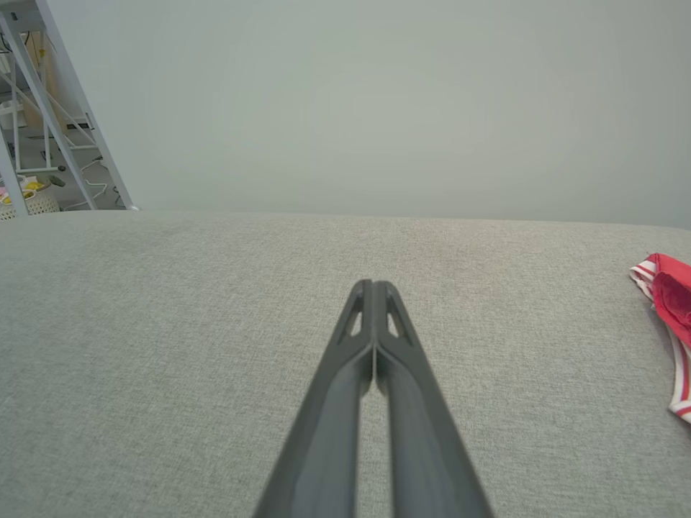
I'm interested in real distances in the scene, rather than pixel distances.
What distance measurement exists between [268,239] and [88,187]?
1446 mm

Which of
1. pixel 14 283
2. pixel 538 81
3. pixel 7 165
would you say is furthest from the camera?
pixel 7 165

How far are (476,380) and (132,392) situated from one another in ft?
0.768

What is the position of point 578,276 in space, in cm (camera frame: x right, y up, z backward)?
(21.4, -1.6, -31.5)

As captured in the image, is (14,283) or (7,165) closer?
(14,283)

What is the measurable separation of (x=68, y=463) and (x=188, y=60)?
0.631 meters

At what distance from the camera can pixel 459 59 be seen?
1.661 ft

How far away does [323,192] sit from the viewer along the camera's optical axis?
692mm

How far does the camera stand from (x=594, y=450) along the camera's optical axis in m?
0.188

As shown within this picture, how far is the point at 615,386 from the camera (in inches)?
8.54

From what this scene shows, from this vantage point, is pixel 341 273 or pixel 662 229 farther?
pixel 662 229

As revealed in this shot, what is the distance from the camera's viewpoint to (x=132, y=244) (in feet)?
1.394

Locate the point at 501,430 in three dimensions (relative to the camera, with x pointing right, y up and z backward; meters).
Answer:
(0.091, -0.100, -0.202)

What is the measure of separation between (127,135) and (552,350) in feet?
2.796

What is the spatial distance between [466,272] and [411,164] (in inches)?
13.13

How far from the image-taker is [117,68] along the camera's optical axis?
2.187 feet

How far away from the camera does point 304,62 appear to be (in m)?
0.567

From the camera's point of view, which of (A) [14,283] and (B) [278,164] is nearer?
(A) [14,283]

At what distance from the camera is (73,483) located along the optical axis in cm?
20.3

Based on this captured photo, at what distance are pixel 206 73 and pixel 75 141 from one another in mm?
2602

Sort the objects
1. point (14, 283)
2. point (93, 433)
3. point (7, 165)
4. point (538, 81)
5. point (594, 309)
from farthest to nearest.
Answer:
point (7, 165) > point (538, 81) > point (14, 283) > point (594, 309) > point (93, 433)

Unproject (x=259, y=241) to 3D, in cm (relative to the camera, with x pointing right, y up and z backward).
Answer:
(-9.8, 2.0, -41.1)

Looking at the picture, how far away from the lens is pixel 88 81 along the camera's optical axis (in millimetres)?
703
